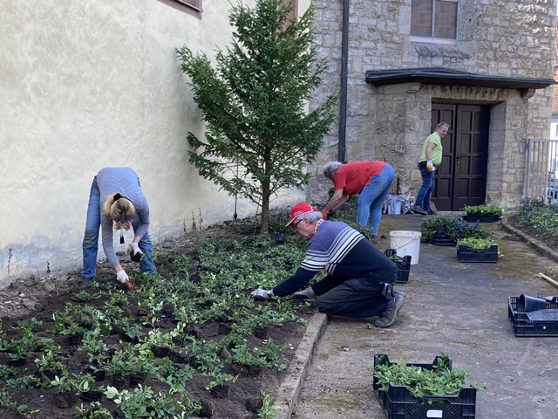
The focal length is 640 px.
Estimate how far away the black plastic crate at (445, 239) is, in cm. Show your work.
Endpoints: (431, 241), (456, 243)
True size ≈ 37.3 cm
Size in pixels = √((456 − 431)² + (243 − 241)²) = 25 px
Distance from the camera = focal length × true size ÷ size in pixels = 640 × 37.3 ÷ 25 = 954.9 cm
